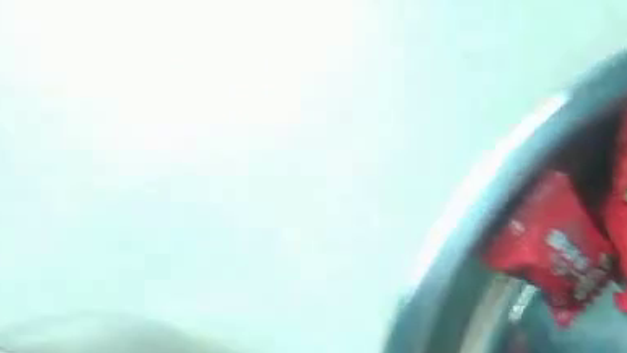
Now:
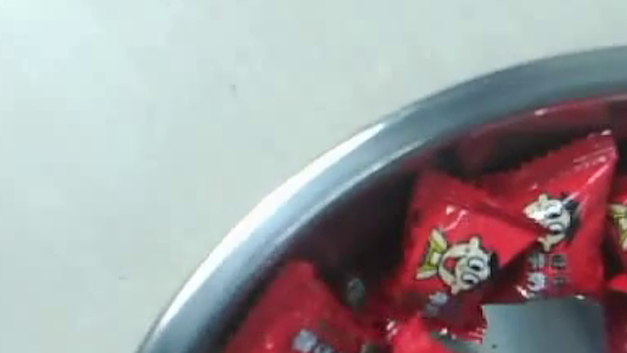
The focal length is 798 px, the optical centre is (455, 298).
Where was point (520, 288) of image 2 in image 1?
out of view
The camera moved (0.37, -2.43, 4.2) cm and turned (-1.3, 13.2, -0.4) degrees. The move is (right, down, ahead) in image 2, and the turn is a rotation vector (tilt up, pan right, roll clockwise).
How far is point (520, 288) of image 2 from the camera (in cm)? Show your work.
Same point in image 1: out of view, so can't triangulate
Depth by eye ≈ 17.2 cm
